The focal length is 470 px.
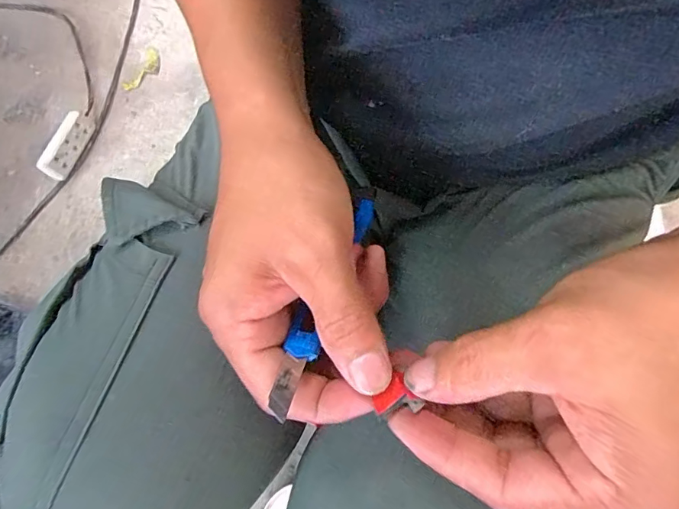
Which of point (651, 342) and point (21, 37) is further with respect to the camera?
point (21, 37)

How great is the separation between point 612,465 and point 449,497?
0.075 m

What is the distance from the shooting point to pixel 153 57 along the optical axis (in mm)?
824

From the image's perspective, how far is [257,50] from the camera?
209 millimetres

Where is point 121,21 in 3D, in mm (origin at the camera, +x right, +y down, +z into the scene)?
(-407, -435, 849)

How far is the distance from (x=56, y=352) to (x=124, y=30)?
821mm

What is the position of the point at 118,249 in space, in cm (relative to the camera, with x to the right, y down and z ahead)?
(-11.2, -0.3, 23.4)

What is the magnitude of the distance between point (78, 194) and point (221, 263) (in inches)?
26.47

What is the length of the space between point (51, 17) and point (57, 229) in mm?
421

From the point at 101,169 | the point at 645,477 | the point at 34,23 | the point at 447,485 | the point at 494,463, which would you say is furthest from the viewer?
the point at 34,23

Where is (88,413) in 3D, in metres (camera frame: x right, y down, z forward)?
(-0.105, 0.066, 0.195)

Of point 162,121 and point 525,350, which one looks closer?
point 525,350

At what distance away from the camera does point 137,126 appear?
777 millimetres

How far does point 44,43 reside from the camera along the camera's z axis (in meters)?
0.822

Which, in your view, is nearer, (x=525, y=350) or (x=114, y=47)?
(x=525, y=350)

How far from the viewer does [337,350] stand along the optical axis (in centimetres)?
18.1

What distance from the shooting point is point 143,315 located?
0.704ft

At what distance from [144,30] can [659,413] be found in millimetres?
954

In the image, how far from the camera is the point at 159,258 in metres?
0.228

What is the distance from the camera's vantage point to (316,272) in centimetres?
17.3

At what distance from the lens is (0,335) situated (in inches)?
25.50

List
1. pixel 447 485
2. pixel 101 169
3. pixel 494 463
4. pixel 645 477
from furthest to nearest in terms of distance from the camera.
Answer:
pixel 101 169
pixel 447 485
pixel 494 463
pixel 645 477

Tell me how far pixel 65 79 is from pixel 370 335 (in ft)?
2.806
